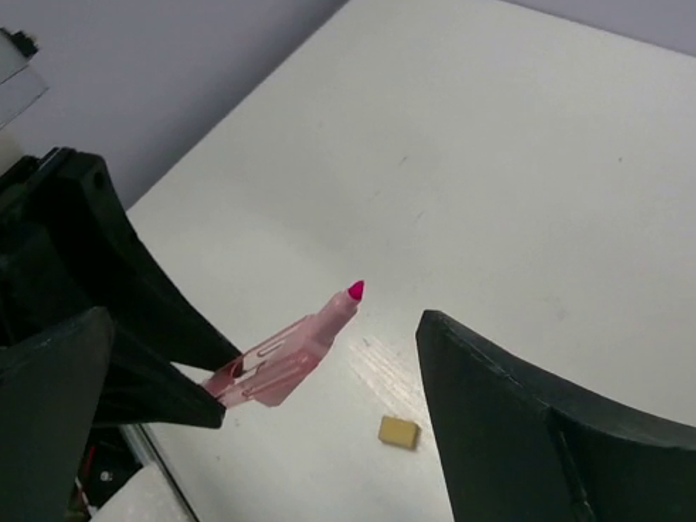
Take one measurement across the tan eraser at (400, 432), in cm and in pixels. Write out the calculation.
True size ≈ 3.4 cm
Endpoints: (380, 428), (417, 437)
Size in the image = √((417 − 380)² + (437 − 428)²) = 38 px
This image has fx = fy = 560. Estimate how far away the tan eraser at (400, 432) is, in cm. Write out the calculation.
Depth = focal length × true size ÷ size in the image = 560 × 3.4 ÷ 38 = 50.1 cm
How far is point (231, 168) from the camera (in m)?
0.794
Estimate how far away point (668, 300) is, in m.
0.475
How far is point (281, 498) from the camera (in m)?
0.530
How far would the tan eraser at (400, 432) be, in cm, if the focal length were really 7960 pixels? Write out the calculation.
Depth = focal length × true size ÷ size in the image = 7960 × 3.4 ÷ 38 = 712.2 cm
